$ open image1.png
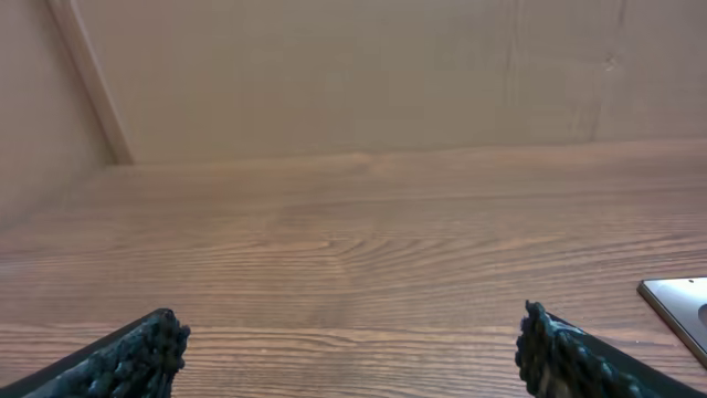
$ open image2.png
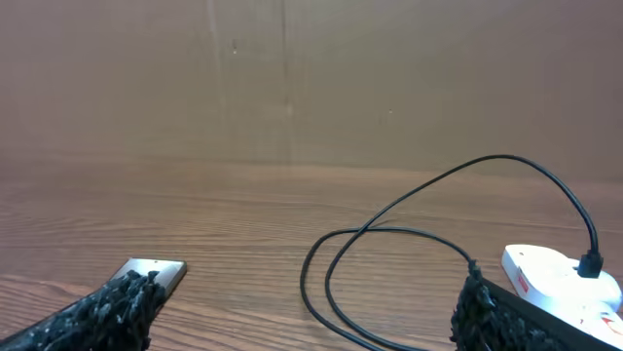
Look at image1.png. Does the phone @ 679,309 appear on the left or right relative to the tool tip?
right
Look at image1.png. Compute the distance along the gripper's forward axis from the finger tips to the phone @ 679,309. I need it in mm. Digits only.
142
